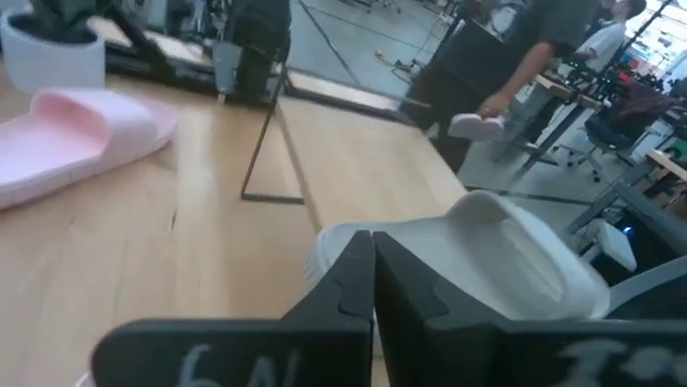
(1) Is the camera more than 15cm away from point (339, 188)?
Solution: Yes
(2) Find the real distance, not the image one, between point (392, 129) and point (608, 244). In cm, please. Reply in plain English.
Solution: Roughly 114.0cm.
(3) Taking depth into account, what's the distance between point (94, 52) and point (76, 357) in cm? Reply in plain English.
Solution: approx 37.0cm
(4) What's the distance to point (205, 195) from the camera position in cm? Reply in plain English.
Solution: 43.1cm, roughly.
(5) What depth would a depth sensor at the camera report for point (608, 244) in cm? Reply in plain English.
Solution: Close to 116.8cm.
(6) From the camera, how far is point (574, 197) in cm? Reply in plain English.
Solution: Point (574, 197) sits about 347.5cm away.
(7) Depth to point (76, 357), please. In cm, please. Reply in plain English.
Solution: About 25.8cm.
